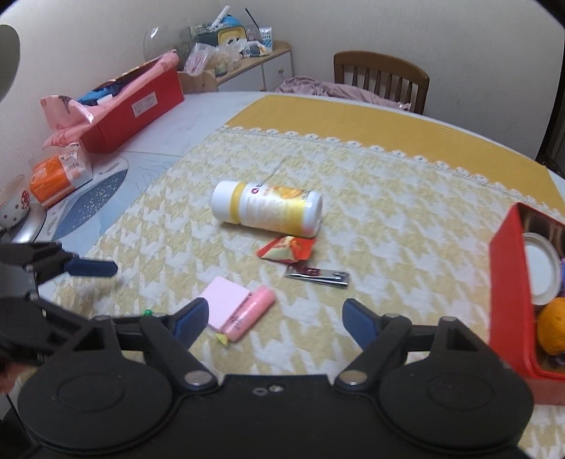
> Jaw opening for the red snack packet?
Around 2.5 cm.
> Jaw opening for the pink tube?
Around 1.8 cm.
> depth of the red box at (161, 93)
Around 55.2 cm.
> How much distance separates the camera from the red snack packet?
Around 23.3 cm.
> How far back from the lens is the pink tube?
Around 21.2 cm.
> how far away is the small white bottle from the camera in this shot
Around 24.3 cm.
